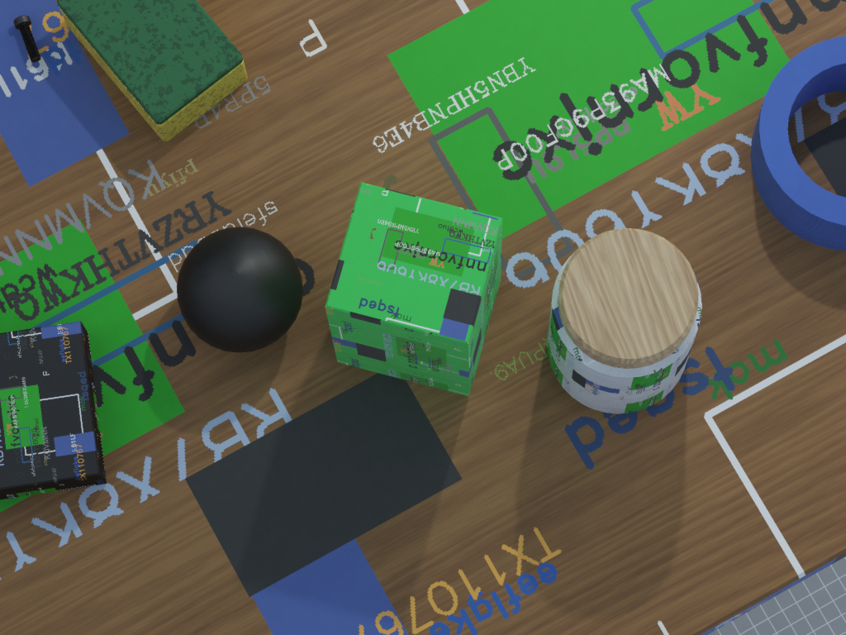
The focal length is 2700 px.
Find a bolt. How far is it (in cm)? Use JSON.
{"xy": [27, 36], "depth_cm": 149.6}
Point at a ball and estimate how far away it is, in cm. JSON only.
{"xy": [240, 289], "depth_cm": 139.8}
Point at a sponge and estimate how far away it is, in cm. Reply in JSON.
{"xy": [159, 56], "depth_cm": 146.0}
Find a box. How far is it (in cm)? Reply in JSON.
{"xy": [415, 288], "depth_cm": 133.6}
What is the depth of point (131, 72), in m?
1.458
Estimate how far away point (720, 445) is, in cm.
144.1
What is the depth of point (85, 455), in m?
1.417
